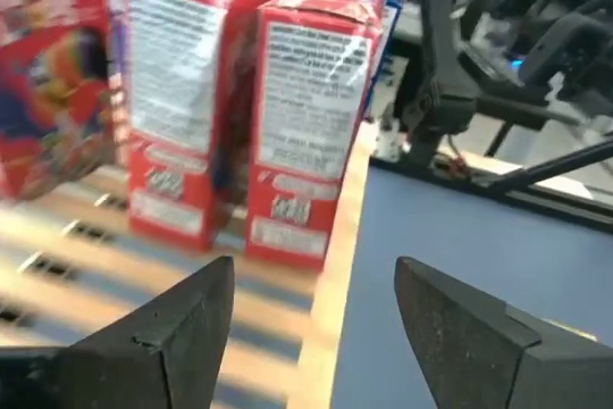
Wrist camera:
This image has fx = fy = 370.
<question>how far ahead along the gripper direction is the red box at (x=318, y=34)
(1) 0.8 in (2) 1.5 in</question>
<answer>2</answer>
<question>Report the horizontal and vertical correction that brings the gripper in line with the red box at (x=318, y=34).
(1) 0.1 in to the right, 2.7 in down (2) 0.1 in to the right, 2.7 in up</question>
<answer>2</answer>
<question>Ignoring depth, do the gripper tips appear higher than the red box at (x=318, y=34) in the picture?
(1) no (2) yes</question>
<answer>1</answer>
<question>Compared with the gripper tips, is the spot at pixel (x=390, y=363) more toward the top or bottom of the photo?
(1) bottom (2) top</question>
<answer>1</answer>
